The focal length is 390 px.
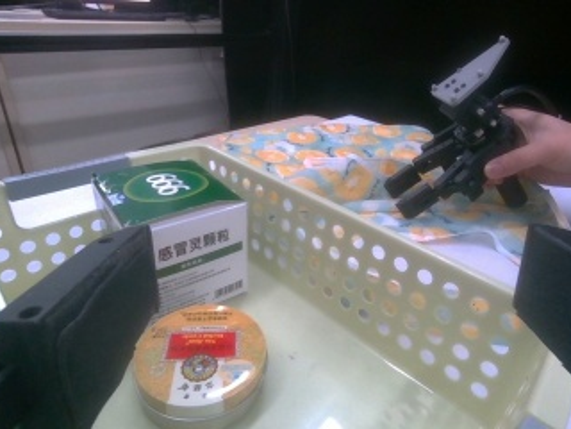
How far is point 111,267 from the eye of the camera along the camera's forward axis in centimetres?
7.6

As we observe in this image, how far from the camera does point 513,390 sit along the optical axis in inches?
7.22

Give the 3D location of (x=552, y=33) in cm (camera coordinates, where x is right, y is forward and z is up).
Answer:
(49.0, 68.8, 33.3)

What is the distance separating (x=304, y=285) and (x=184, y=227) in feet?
0.318

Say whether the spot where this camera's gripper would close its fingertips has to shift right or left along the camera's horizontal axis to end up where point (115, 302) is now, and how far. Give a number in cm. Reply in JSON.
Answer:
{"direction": "left", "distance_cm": 4.7}

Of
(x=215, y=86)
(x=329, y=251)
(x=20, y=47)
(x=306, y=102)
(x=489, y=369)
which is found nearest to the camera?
(x=489, y=369)

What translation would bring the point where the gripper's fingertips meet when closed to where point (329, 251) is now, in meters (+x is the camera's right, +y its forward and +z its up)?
(0.014, 0.137, -0.017)

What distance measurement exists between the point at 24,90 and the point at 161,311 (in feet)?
4.627

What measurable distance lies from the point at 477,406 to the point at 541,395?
78mm

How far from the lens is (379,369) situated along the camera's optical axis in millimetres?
231

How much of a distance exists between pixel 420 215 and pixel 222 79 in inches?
64.51

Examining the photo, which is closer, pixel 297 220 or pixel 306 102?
pixel 297 220

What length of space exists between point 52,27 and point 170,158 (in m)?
1.162

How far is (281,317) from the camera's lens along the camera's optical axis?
26.6 centimetres

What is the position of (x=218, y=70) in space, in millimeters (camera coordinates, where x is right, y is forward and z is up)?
(-310, 1803, 669)

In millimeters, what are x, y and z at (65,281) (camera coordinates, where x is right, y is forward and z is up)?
(-38, 67, -11)

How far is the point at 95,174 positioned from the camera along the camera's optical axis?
273 mm

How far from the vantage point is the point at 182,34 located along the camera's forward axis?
123.2 cm

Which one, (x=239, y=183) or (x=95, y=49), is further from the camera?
(x=95, y=49)

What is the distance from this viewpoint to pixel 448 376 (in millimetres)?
208

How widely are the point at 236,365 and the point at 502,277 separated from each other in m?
0.235

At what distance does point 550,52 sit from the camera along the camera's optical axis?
0.696 metres

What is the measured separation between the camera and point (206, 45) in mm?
1311

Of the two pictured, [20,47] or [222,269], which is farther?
[20,47]

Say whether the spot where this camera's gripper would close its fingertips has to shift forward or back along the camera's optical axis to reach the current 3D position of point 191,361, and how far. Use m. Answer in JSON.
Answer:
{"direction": "forward", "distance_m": 0.092}

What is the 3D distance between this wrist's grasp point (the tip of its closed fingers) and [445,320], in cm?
12.5

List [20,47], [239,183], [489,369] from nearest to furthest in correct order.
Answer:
[489,369]
[239,183]
[20,47]
